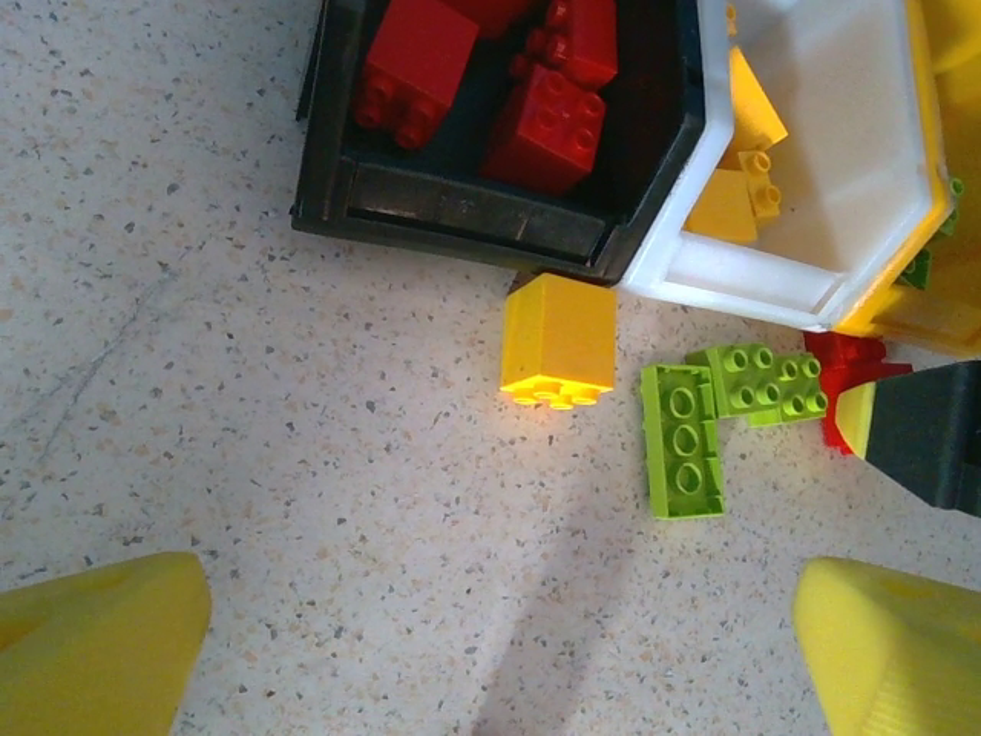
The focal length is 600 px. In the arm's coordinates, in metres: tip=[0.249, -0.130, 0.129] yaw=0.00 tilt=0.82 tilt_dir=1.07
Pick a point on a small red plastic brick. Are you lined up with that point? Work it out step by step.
Small red plastic brick: pixel (420, 49)
Where the gripper would land, going straight down: (338, 541)
Gap right in the image ≈ 0.010 m
Gap up in the image ≈ 0.164 m
Image right, in the arm's axes = (cos(yaw), sin(yaw)) = (cos(0.00), sin(0.00)) = (1.000, 0.000)
Image up, in the arm's axes = (-sin(yaw), cos(yaw)) = (0.000, 1.000)
Move = gap right * image right + gap up * image up = 0.010 * (1.000, 0.000) + 0.164 * (0.000, 1.000) = (0.010, 0.164) m
Goal = tip + move = (0.249, -0.130) + (0.010, 0.164) = (0.259, 0.034) m
Distance to move = sqrt(0.010^2 + 0.164^2) = 0.164 m
Lined up (within 0.02 m)? 0.164 >= 0.02, so no
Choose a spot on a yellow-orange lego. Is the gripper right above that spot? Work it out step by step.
Yellow-orange lego: pixel (560, 321)
Where the gripper would land, going straight down: (338, 541)
Gap right in the image ≈ 0.066 m
Gap up in the image ≈ 0.076 m
Image right, in the arm's axes = (cos(yaw), sin(yaw)) = (cos(0.00), sin(0.00)) = (1.000, 0.000)
Image up, in the arm's axes = (-sin(yaw), cos(yaw)) = (0.000, 1.000)
Move = gap right * image right + gap up * image up = 0.066 * (1.000, 0.000) + 0.076 * (0.000, 1.000) = (0.066, 0.076) m
Goal = tip + move = (0.249, -0.130) + (0.066, 0.076) = (0.315, -0.054) m
Distance to move = sqrt(0.066^2 + 0.076^2) = 0.101 m
Lined up (within 0.02 m)? 0.101 >= 0.02, so no
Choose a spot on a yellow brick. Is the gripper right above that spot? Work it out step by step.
Yellow brick: pixel (721, 215)
Where the gripper would land, going straight down: (338, 541)
Gap right in the image ≈ 0.144 m
Gap up in the image ≈ 0.132 m
Image right, in the arm's axes = (cos(yaw), sin(yaw)) = (cos(0.00), sin(0.00)) = (1.000, 0.000)
Image up, in the arm's axes = (-sin(yaw), cos(yaw)) = (0.000, 1.000)
Move = gap right * image right + gap up * image up = 0.144 * (1.000, 0.000) + 0.132 * (0.000, 1.000) = (0.144, 0.132) m
Goal = tip + move = (0.249, -0.130) + (0.144, 0.132) = (0.393, 0.002) m
Distance to move = sqrt(0.144^2 + 0.132^2) = 0.195 m
Lined up (within 0.02 m)? 0.195 >= 0.02, so no
